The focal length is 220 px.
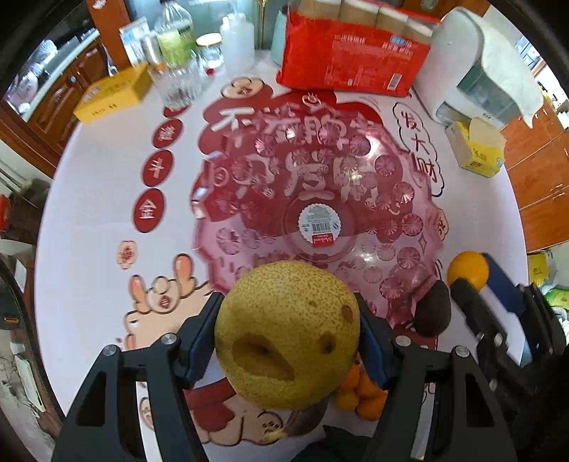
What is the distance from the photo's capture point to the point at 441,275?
0.898 feet

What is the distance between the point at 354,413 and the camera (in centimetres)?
22.1

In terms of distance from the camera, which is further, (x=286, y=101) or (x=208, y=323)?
(x=286, y=101)

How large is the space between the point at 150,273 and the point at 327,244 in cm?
22.9

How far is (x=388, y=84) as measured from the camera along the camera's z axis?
0.31 metres

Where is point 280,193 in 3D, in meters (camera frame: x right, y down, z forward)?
(-0.004, -0.061, 0.276)

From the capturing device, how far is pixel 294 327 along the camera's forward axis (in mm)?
74

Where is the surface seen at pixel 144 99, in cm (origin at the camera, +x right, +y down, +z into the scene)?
(-28.0, -28.7, 30.6)

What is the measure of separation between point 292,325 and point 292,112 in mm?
255

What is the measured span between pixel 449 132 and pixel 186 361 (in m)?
0.56

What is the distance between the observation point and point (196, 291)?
0.24 m

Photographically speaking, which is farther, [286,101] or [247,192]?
[286,101]

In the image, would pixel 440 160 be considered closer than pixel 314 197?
No

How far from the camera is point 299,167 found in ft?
0.92

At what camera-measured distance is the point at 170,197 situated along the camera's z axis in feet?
0.87

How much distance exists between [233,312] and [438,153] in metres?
0.46

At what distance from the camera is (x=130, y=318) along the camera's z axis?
226mm

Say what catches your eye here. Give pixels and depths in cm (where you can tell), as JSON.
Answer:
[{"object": "round white table", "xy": [89, 220]}, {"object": "clear pink plastic fruit plate", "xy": [313, 199]}, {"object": "large speckled yellow-green pear", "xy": [288, 334], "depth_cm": 7.4}, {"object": "dark avocado", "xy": [432, 309], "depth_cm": 21.3}]
